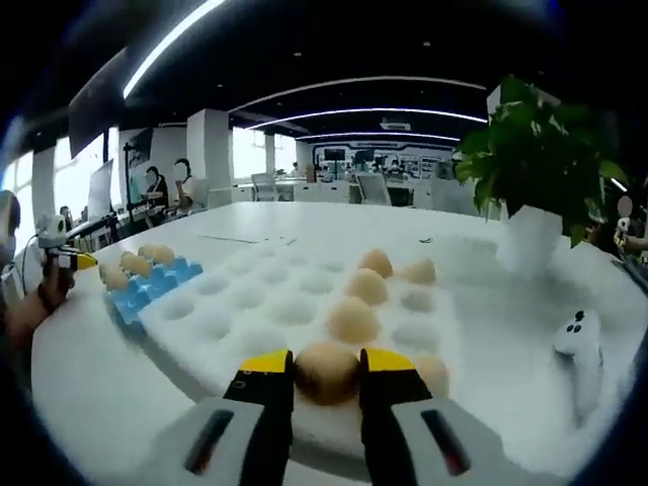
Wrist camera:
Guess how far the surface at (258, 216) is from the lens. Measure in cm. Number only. 75.3
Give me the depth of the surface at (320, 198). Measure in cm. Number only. 270.5
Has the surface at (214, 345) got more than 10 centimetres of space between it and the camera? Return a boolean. true
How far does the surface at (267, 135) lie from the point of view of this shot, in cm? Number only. 525.7
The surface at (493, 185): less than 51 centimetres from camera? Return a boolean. true
